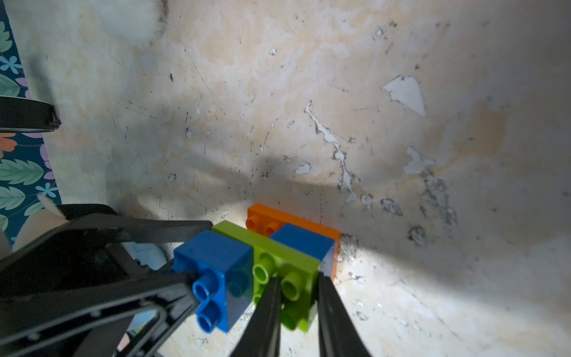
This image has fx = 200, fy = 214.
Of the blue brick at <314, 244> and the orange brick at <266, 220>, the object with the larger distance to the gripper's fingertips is the orange brick.
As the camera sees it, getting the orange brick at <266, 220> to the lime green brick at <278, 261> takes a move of 0.010 metres right, 0.009 metres down and 0.038 metres back.
